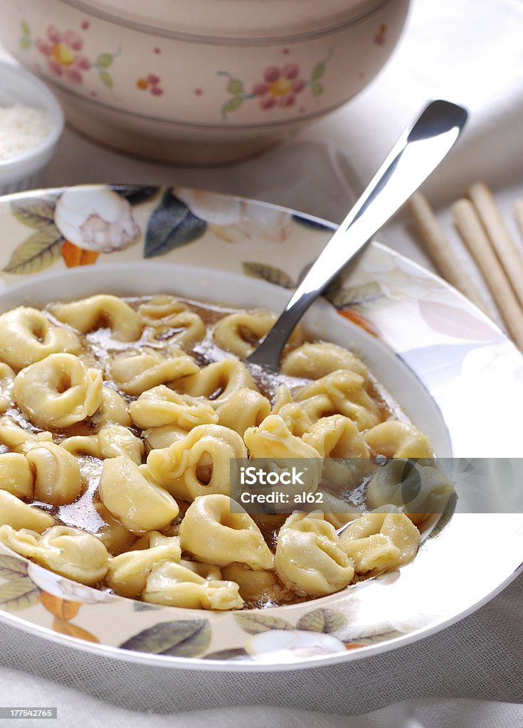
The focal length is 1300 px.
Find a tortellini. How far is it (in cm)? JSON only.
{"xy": [189, 589], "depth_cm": 41.9}
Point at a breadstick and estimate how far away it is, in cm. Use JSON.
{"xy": [442, 249], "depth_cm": 61.4}
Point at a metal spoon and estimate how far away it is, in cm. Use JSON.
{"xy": [369, 214], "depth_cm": 54.0}
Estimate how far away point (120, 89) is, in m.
0.559
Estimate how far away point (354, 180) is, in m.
0.642
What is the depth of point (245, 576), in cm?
43.8
